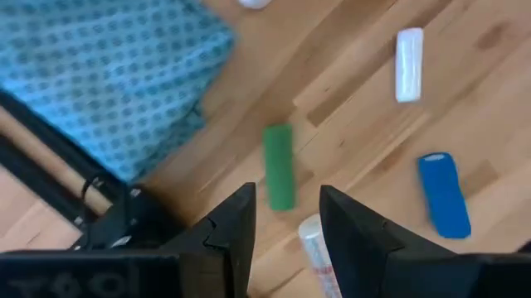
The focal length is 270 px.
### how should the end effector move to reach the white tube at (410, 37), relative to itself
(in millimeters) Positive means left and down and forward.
-149, -73, 227

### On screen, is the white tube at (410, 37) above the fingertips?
yes

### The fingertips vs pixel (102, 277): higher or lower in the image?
higher

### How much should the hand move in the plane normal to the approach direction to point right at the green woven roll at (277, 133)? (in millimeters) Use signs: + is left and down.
-1, 31

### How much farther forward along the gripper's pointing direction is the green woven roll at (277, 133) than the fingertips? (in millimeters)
200

